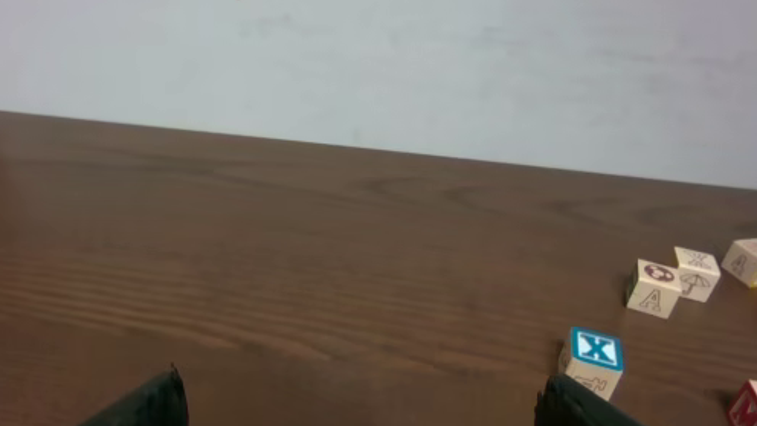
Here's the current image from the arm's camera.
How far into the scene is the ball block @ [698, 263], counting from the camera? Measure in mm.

Looks like 391mm.

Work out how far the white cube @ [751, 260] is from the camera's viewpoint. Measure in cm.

That's 41.6cm.

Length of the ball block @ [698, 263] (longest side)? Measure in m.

Maybe 0.040m.

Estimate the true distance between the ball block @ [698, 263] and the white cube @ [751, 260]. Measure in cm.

About 6.7cm apart.

